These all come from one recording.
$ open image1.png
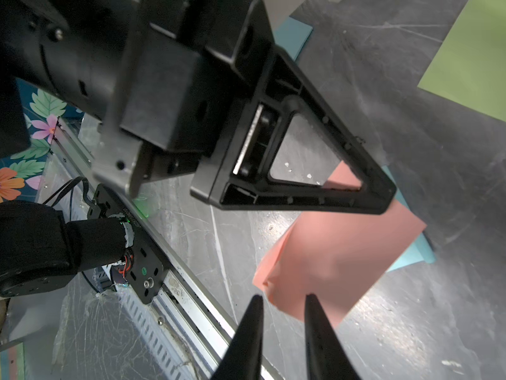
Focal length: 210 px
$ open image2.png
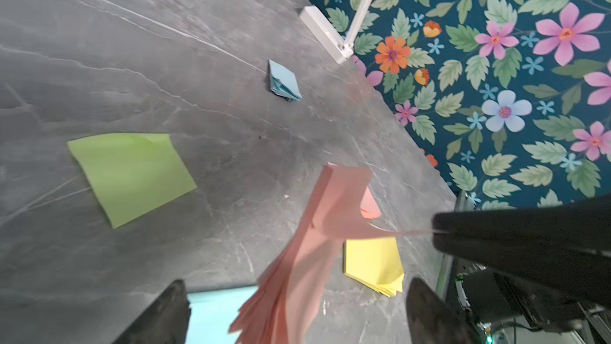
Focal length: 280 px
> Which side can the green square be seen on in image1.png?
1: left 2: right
2
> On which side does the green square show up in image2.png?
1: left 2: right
1
